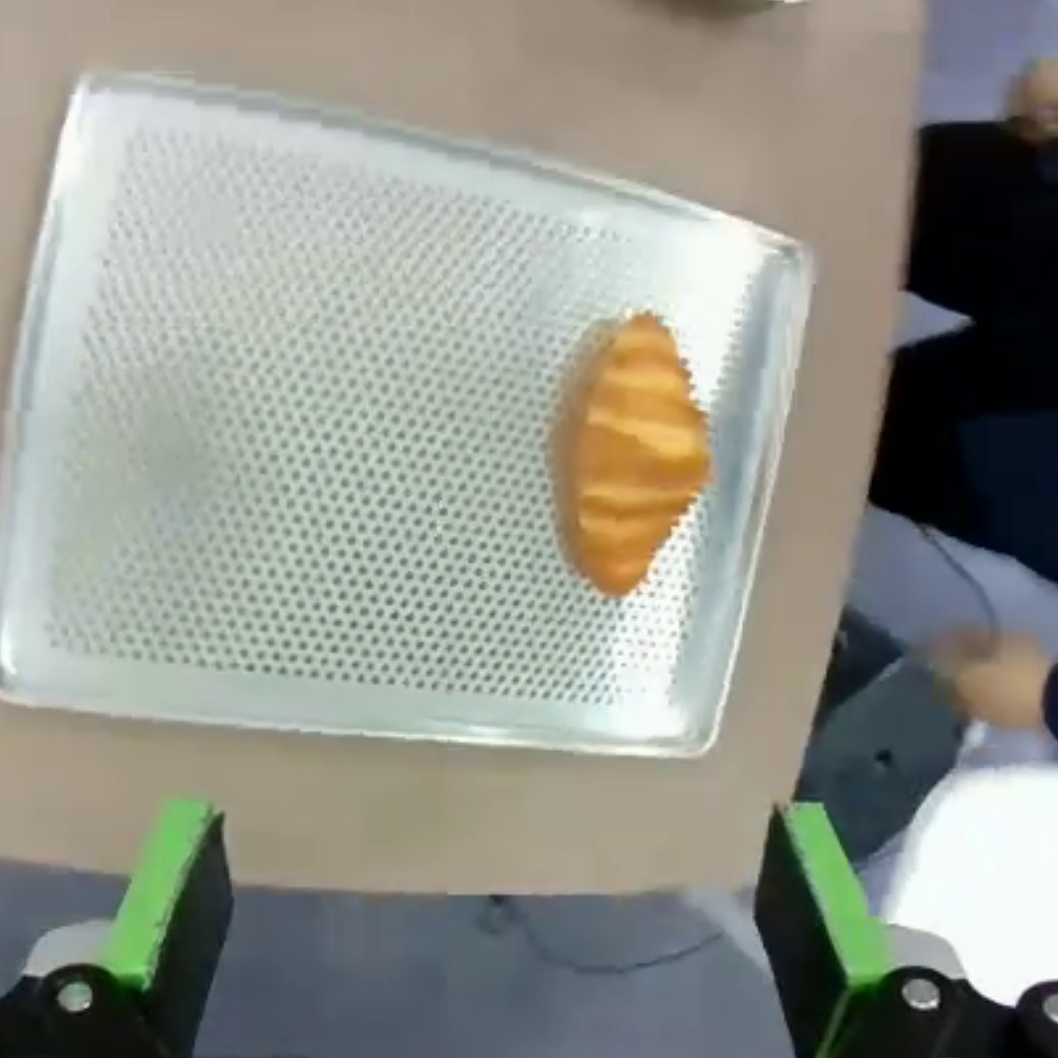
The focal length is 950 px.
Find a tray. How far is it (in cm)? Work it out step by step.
Location: (256, 432)
Endpoints: (337, 736), (446, 143)
Apparent size = sqrt((446 - 337)^2 + (736 - 143)^2) = 603 px
True size ≈ 30.8 cm
Distance from the camera = focal length * true size / apparent size = 950 * 30.8 / 603 = 48.5 cm
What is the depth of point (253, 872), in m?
0.49
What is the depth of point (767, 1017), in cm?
185.9
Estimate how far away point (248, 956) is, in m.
1.45
